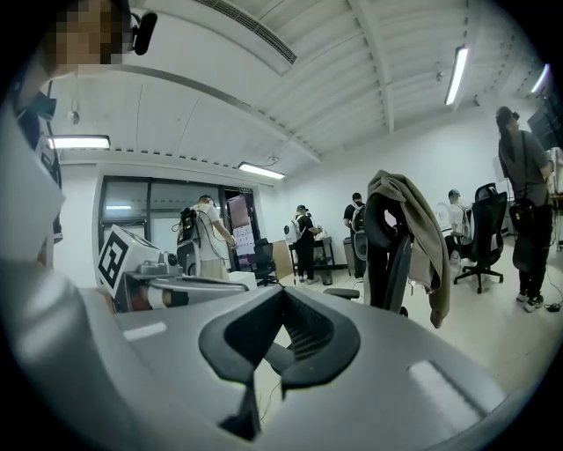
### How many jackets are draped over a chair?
One

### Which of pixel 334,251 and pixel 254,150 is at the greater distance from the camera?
pixel 334,251

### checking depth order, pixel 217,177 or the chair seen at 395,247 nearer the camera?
chair seen at 395,247

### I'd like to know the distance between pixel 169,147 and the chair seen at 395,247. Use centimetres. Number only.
294

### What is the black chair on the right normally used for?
Sitting on

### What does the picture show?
A fisheye view past a gripper's dark fingers of a white-walled room where several people stand or sit among office chairs and equipment.

